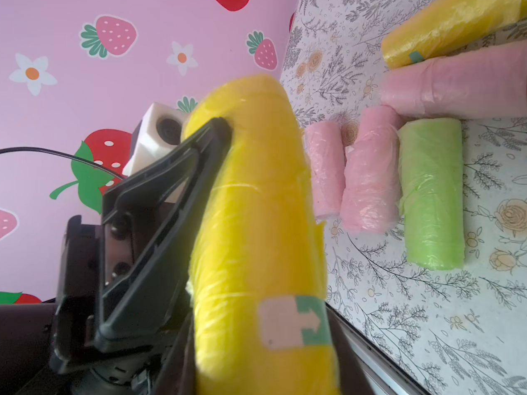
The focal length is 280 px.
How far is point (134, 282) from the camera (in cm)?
11.8
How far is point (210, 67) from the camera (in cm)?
61.6
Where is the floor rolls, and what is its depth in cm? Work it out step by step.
Position in the image: (428, 195)
Endpoints: (429, 118), (433, 269)
Apparent span = √((433 - 429)² + (269 - 118)²) = 151 px
Real span ≈ 13.7 cm
Depth = focal length · real span / apparent span = 280 · 13.7 / 151 = 25.4 cm
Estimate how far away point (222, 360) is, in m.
0.069
